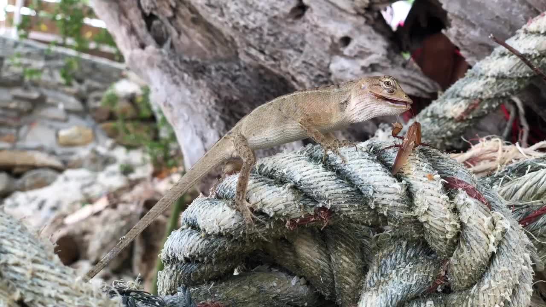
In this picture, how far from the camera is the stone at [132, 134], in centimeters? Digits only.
153.3

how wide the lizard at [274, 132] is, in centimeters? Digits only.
2.6

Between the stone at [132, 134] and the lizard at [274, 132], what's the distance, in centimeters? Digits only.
114.1

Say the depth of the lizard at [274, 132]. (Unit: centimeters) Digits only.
43.1

